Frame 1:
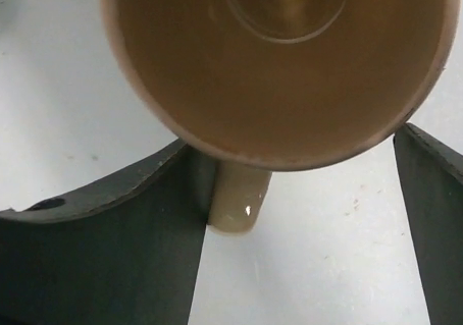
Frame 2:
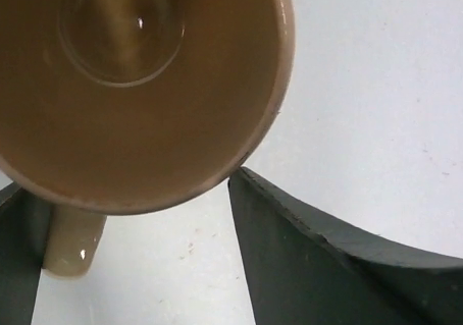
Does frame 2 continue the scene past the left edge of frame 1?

no

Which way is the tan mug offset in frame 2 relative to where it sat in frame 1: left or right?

left

